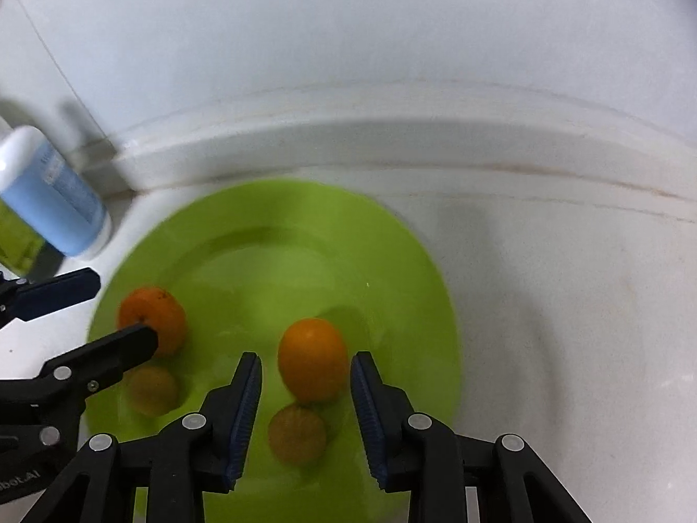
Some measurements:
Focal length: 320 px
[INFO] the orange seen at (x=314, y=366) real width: 3.0 cm
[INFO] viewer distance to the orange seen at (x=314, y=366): 13.1 cm
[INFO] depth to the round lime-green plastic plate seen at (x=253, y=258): 19.8 cm
